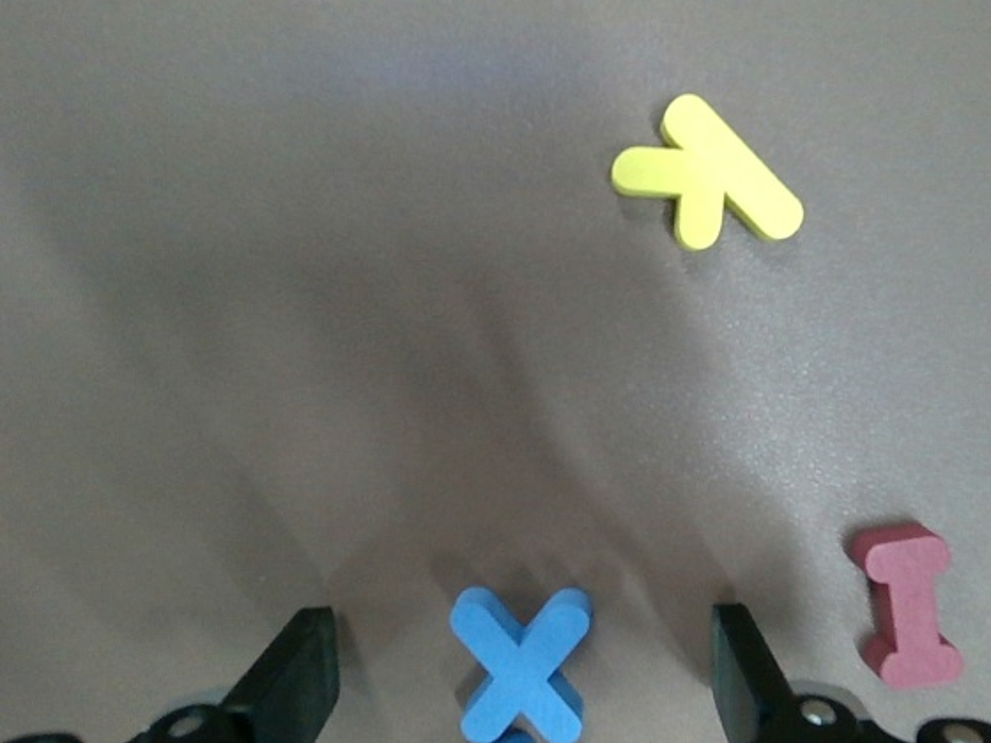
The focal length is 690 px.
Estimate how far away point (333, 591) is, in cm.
14.5
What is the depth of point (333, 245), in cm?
13.7
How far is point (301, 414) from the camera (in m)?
0.141
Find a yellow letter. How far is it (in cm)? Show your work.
Position in the image: (706, 195)
Endpoints: (672, 227), (751, 149)
Size in the image = √((751 − 672)² + (227 − 149)²) = 111 px
Physical size ≈ 2.0 cm
Depth = focal length × physical size ÷ size in the image = 690 × 2.0 ÷ 111 = 12.4 cm
